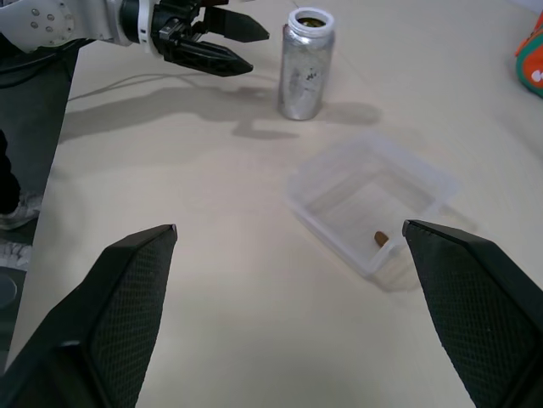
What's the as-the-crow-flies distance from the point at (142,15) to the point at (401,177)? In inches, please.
~11.3 in.
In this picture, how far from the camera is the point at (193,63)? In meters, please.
~0.311 m.
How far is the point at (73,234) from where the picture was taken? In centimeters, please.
~29.6 cm.
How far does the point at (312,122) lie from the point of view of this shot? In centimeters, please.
~39.2 cm.
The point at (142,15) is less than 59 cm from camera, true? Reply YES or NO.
YES.
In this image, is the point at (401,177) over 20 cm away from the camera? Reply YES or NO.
YES.
